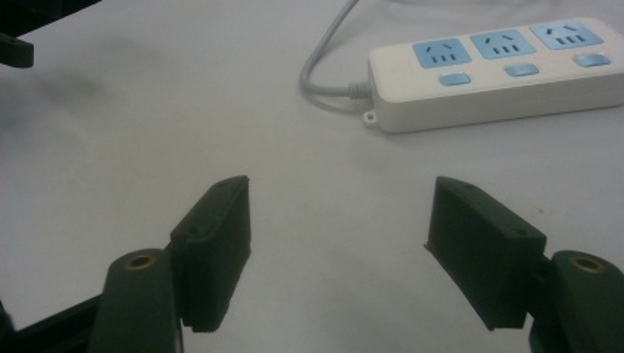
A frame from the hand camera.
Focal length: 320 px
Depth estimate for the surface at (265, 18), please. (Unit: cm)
37.5 cm
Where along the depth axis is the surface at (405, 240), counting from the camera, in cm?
17.2 cm
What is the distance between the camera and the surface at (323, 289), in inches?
6.4 in
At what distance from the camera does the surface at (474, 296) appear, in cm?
7.9 cm
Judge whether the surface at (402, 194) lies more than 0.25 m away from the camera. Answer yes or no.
no
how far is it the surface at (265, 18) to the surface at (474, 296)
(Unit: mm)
378 mm
